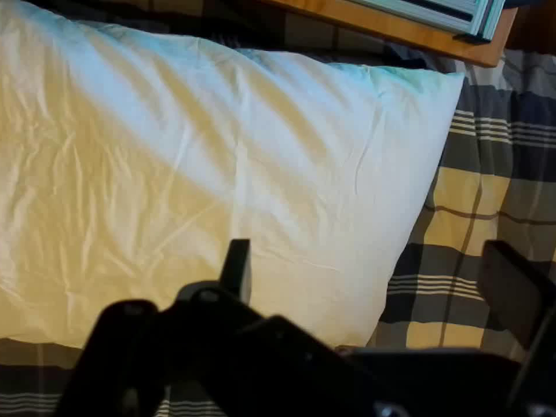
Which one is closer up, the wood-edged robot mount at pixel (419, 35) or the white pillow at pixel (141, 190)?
Going with the white pillow.

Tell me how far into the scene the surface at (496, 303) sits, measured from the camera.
The camera is 14.6 centimeters from the surface at (496, 303).

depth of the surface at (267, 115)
It's about 46.3 centimeters away.

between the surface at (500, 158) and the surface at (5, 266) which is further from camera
My answer is the surface at (500, 158).

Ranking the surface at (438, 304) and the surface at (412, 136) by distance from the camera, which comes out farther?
The surface at (438, 304) is more distant.

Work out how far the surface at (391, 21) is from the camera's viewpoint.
Roughly 55.5 centimeters.

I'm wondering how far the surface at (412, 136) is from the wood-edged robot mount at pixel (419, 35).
16.3 centimeters

